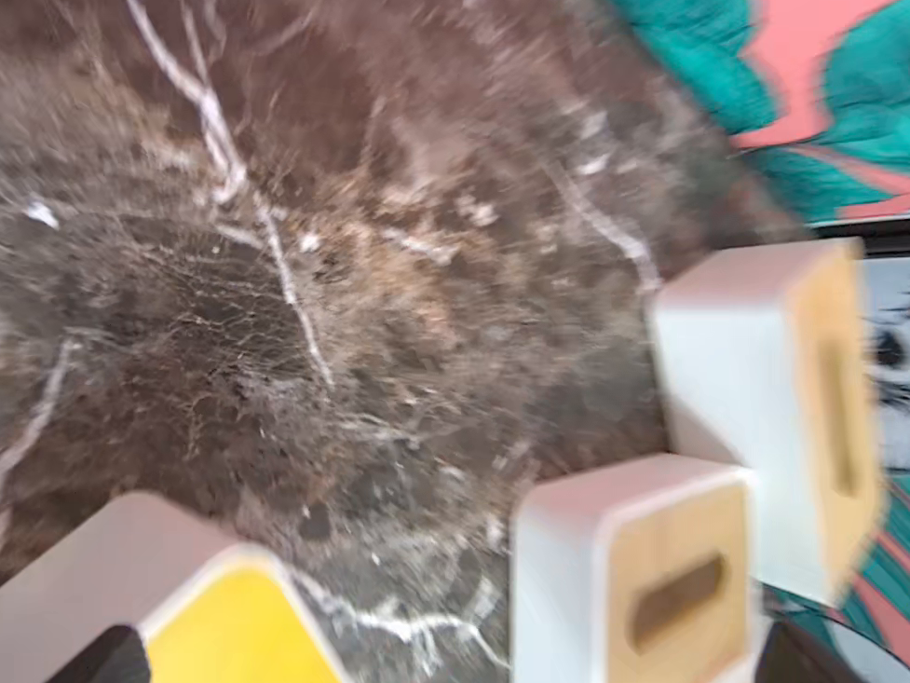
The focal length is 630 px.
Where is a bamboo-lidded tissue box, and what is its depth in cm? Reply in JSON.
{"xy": [755, 323], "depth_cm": 39.0}
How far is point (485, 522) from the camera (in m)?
0.343
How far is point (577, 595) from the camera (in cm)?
31.3
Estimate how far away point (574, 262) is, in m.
0.396
